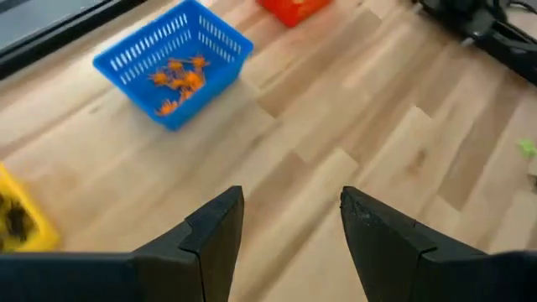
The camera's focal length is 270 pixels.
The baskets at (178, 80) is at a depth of 14.4 in.
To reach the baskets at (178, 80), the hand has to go left.
